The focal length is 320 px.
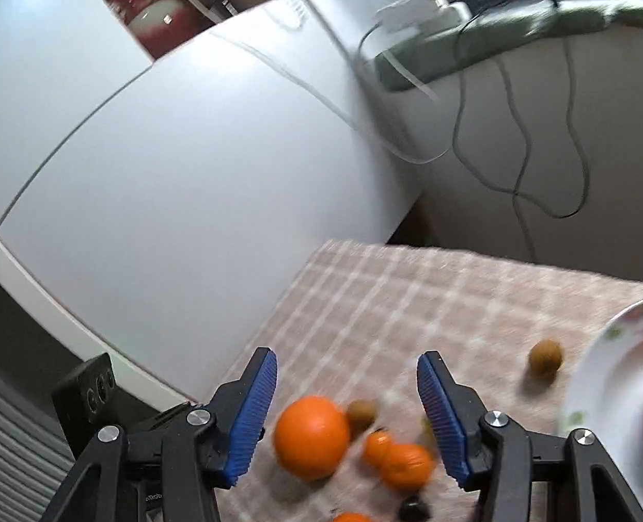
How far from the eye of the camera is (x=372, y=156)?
1.960 feet

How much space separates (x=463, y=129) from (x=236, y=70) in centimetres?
38.3

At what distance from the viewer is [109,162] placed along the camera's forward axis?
335 mm

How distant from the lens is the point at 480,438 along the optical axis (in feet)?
0.214

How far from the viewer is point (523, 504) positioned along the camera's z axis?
1.54 inches

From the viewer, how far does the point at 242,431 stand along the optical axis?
77 mm

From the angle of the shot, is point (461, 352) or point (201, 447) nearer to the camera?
point (201, 447)

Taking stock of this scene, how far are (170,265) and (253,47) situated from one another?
0.363 meters

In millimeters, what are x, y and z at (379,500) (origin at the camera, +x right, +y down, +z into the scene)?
(42, 187, 195)

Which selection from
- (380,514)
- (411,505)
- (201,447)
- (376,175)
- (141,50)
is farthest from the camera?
(376,175)

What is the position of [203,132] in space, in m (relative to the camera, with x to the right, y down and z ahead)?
(-0.170, -0.183, 0.406)

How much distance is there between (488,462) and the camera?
5.8cm

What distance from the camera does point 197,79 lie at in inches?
15.13

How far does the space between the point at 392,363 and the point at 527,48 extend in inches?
17.46

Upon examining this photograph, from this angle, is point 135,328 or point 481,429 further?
point 135,328

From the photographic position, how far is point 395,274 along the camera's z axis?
36.8 cm

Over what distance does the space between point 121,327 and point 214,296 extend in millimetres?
147
